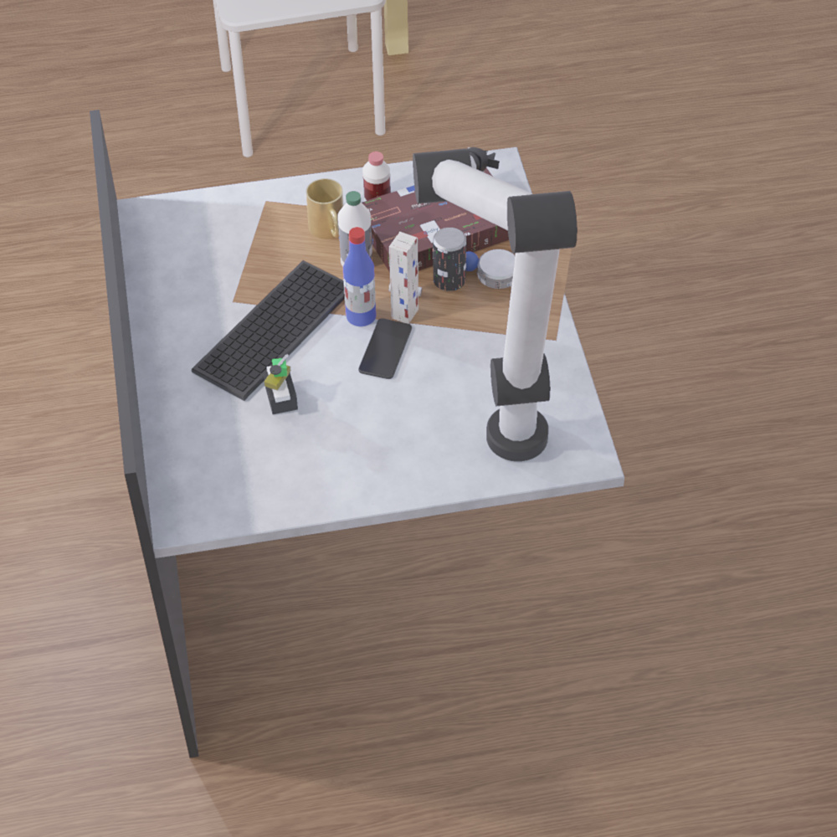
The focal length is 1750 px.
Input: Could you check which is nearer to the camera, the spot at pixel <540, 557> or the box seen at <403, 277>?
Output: the box seen at <403, 277>
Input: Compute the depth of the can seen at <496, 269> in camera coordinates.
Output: roughly 3.52 meters
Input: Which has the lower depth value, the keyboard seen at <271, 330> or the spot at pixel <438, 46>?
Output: the keyboard seen at <271, 330>
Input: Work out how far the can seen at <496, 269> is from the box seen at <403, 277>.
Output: roughly 0.24 meters
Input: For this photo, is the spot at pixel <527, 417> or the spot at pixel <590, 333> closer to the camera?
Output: the spot at pixel <527, 417>
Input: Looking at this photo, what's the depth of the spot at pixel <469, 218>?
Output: roughly 3.58 meters
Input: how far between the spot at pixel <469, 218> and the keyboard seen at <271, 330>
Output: roughly 0.48 meters
